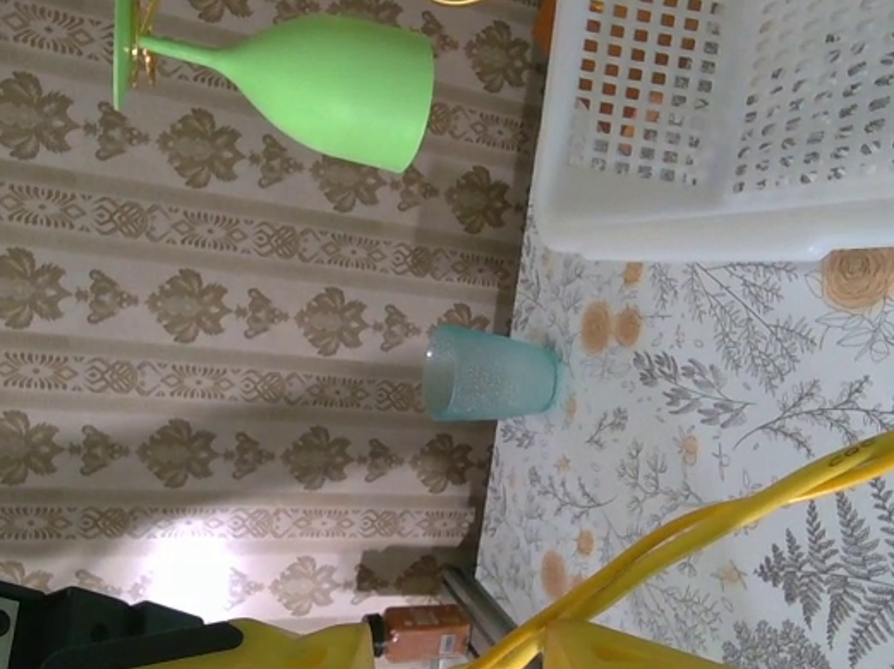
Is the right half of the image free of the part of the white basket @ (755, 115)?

No.

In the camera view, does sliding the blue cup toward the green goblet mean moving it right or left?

Left.

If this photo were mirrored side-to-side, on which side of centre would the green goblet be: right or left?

Right.

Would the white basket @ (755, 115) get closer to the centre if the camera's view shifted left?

No.

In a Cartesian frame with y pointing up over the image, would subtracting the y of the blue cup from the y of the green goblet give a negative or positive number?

Positive.

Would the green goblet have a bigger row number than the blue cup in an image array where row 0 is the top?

No.

